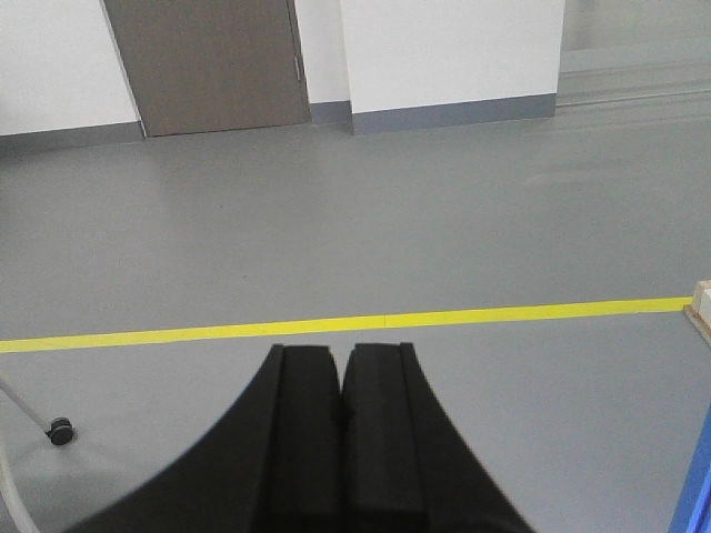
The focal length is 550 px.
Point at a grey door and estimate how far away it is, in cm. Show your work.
Pixel: (206, 61)
Endpoints: (125, 69), (300, 54)
Apparent size = sqrt((300 - 125)**2 + (69 - 54)**2) = 176 px
Actual size ~ 91.3 cm
Distance = focal length * actual size / apparent size = 550 * 91.3 / 176 = 285.3 cm
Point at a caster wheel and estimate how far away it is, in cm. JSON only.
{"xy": [59, 429], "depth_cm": 124.6}
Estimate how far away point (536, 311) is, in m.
1.451
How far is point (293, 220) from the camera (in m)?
2.038
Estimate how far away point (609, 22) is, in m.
2.502
